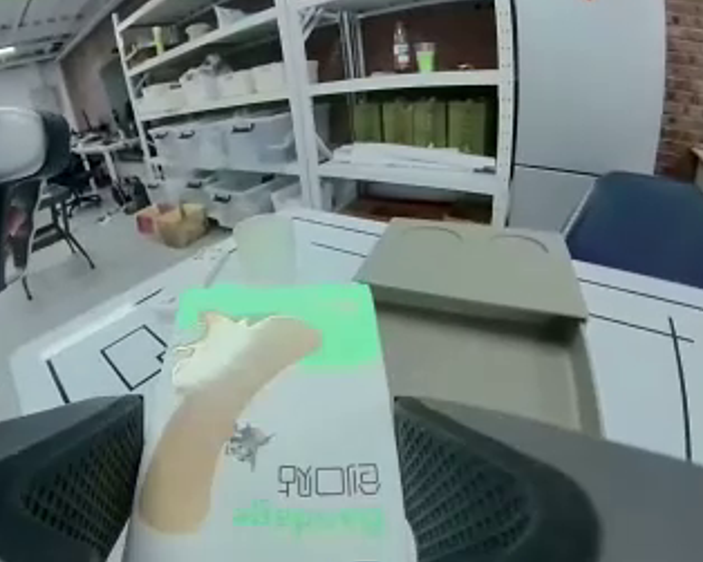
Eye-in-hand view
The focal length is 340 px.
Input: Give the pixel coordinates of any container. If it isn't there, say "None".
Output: column 507, row 343
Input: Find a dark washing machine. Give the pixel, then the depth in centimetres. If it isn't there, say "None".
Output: None
